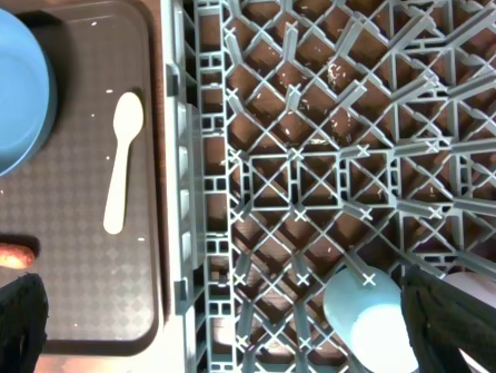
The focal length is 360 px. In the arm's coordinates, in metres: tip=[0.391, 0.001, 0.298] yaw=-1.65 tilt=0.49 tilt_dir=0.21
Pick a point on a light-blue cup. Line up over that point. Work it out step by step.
Light-blue cup: pixel (361, 306)
Where the gripper would land: (259, 214)
Error right in the picture: about 0.085 m
Error up in the picture: about -0.065 m
Picture right, in the arm's axes = (cos(yaw), sin(yaw)) = (cos(-1.65), sin(-1.65)) = (-0.079, -0.997)
Picture up, in the arm's axes = (-sin(yaw), cos(yaw)) = (0.997, -0.079)
Move = error right * picture right + error up * picture up = 0.085 * (-0.079, -0.997) + (-0.065) * (0.997, -0.079) = (-0.072, -0.080) m
Target = tip + move = (0.391, 0.001) + (-0.072, -0.080) = (0.319, -0.079) m
Length of the move = sqrt((-0.072)^2 + (-0.080)^2) = 0.108 m
Lined up already (within 0.02 m)? 0.108 >= 0.02, so no
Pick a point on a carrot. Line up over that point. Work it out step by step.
Carrot: pixel (13, 256)
Where the gripper would land: (259, 214)
Error right in the picture: about -0.281 m
Error up in the picture: about -0.052 m
Picture right, in the arm's axes = (cos(yaw), sin(yaw)) = (cos(-1.65), sin(-1.65)) = (-0.079, -0.997)
Picture up, in the arm's axes = (-sin(yaw), cos(yaw)) = (0.997, -0.079)
Move = error right * picture right + error up * picture up = -0.281 * (-0.079, -0.997) + (-0.052) * (0.997, -0.079) = (-0.030, 0.284) m
Target = tip + move = (0.391, 0.001) + (-0.030, 0.284) = (0.361, 0.285) m
Length of the move = sqrt((-0.030)^2 + 0.284^2) = 0.286 m
Lined up already (within 0.02 m)? 0.286 >= 0.02, so no
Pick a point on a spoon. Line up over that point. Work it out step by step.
Spoon: pixel (129, 110)
Where the gripper would land: (259, 214)
Error right in the picture: about -0.146 m
Error up in the picture: about 0.115 m
Picture right, in the arm's axes = (cos(yaw), sin(yaw)) = (cos(-1.65), sin(-1.65)) = (-0.079, -0.997)
Picture up, in the arm's axes = (-sin(yaw), cos(yaw)) = (0.997, -0.079)
Move = error right * picture right + error up * picture up = -0.146 * (-0.079, -0.997) + 0.115 * (0.997, -0.079) = (0.126, 0.136) m
Target = tip + move = (0.391, 0.001) + (0.126, 0.136) = (0.517, 0.137) m
Length of the move = sqrt(0.126^2 + 0.136^2) = 0.185 m
Lined up already (within 0.02 m)? 0.185 >= 0.02, so no
